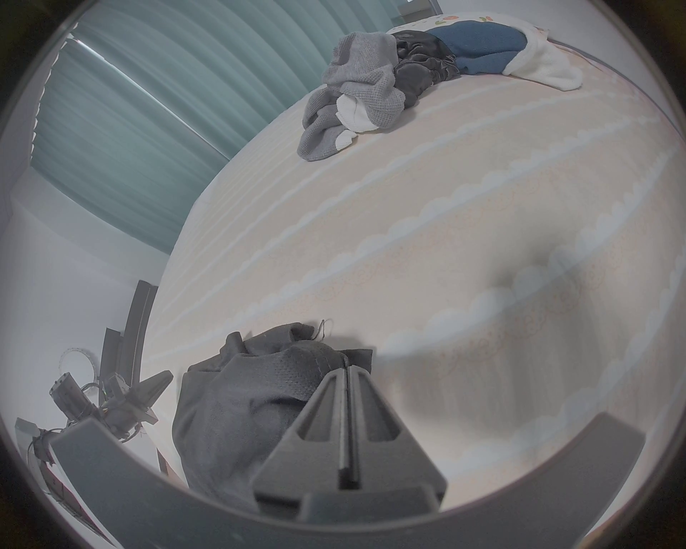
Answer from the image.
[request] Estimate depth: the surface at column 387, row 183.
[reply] 15.9 centimetres
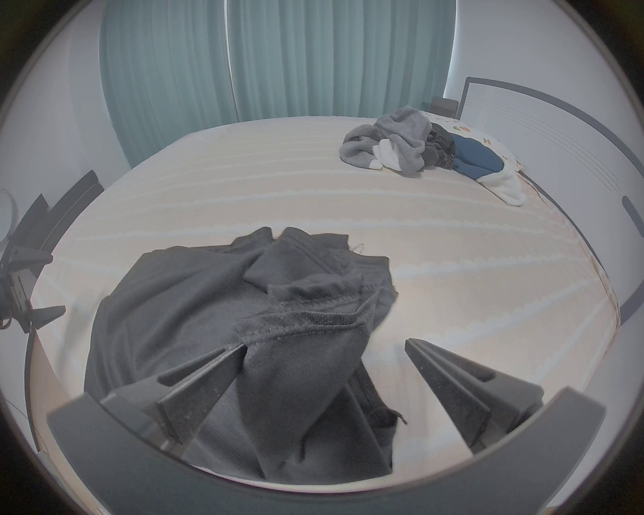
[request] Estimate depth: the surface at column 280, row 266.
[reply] 12.8 centimetres
